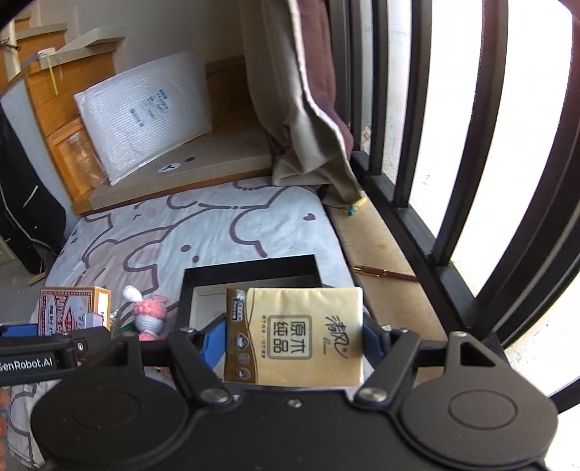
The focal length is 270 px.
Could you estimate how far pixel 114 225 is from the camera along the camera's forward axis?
0.526 metres

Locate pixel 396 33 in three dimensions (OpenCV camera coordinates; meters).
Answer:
(0.159, -0.334, 0.285)

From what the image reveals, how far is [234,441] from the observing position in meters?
0.040

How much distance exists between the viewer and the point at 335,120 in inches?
17.96

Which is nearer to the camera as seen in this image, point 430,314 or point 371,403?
point 371,403

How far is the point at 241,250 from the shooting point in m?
0.464

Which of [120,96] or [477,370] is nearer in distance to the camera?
[477,370]

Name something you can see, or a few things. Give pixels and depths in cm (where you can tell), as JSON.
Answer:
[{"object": "pink crochet doll", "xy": [150, 319], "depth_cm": 31.2}, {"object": "pen", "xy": [384, 273], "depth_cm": 42.6}, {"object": "card box", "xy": [73, 304]}, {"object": "yellow tissue pack", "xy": [297, 334], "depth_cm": 11.2}]

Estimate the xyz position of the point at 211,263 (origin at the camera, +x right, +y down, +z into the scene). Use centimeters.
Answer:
(-13.8, 2.1, 44.3)

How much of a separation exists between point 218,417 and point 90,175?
2.597 ft

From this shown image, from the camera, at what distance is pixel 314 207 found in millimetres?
530

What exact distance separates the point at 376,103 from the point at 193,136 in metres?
0.573

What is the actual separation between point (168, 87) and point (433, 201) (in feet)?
2.414

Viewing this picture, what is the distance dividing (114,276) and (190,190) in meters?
0.286

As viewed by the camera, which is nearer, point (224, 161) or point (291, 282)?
point (291, 282)

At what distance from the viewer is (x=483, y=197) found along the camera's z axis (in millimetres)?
257

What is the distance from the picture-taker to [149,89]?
0.568m

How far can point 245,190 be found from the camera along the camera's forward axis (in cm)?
59.5
